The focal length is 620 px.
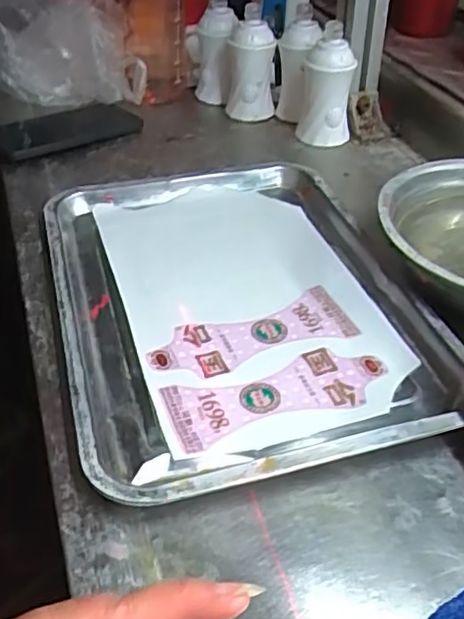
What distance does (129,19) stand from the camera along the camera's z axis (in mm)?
835

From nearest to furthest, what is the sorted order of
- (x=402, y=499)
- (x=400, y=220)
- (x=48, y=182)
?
(x=402, y=499) → (x=400, y=220) → (x=48, y=182)

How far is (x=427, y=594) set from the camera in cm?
31.1

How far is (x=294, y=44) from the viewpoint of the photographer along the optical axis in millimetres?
720

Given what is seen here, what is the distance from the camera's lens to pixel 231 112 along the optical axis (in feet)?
2.529

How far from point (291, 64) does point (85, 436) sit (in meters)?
0.543

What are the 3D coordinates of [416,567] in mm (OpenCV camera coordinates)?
(97, 136, 322)

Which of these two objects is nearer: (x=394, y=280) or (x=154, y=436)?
(x=154, y=436)

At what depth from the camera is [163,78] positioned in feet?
2.861

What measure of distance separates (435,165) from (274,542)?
0.376 metres

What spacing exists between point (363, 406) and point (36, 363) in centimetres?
22.2

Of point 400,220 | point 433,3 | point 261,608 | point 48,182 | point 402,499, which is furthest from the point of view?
point 433,3

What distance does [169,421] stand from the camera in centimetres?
39.1

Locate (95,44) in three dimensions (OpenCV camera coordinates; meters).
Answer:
(-0.162, -0.313, 0.750)

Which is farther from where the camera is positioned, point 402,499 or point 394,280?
point 394,280

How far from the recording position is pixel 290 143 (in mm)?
712

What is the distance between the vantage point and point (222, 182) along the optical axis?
61.3 centimetres

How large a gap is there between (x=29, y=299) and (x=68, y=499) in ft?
0.618

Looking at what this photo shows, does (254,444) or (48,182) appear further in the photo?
(48,182)

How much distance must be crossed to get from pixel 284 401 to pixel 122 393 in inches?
4.20

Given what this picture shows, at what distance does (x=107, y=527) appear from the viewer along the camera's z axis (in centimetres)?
33.1

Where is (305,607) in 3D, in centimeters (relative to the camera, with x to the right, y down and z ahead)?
(3.6, 14.8, 30.4)

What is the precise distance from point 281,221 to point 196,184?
95 mm
